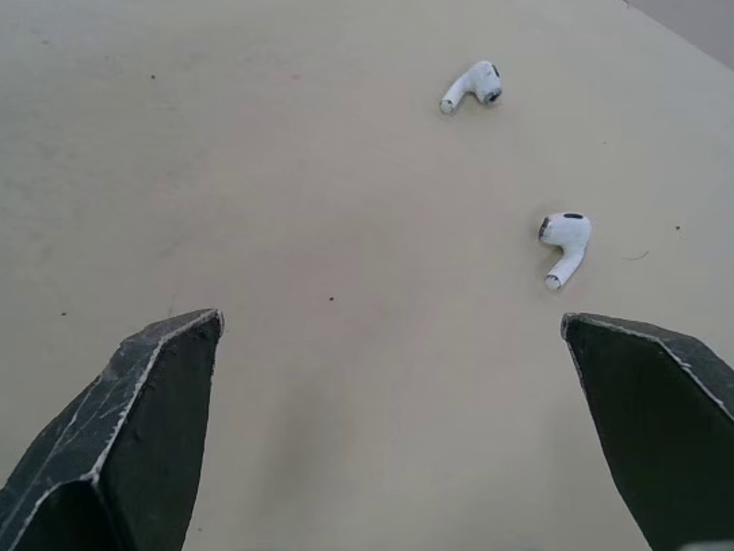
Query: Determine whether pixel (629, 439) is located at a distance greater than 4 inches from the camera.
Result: no
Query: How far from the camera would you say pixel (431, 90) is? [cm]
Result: 21.3 centimetres
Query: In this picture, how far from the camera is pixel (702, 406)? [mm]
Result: 67 millimetres
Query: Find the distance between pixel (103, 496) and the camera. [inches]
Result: 2.3 inches
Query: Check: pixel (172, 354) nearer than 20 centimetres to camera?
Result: yes
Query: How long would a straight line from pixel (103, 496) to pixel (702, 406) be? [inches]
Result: 2.9 inches
